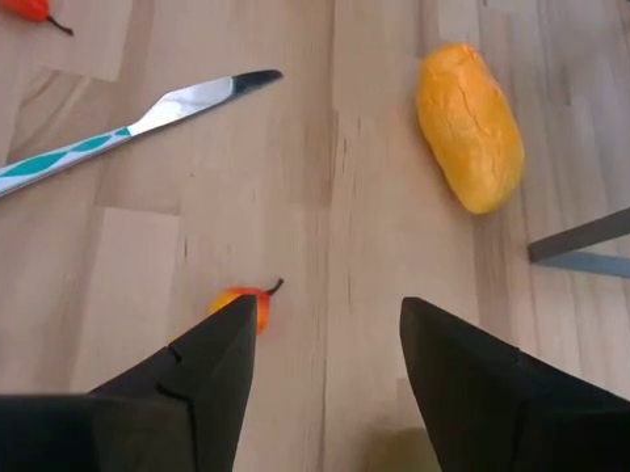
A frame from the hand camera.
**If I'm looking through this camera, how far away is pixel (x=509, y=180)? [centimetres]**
28.8

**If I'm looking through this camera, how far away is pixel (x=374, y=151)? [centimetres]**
30.3

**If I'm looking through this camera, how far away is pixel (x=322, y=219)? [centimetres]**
27.5

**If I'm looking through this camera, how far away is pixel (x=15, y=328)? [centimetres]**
20.1

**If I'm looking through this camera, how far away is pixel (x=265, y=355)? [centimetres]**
24.0

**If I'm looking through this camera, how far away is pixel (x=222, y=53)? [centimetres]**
28.2

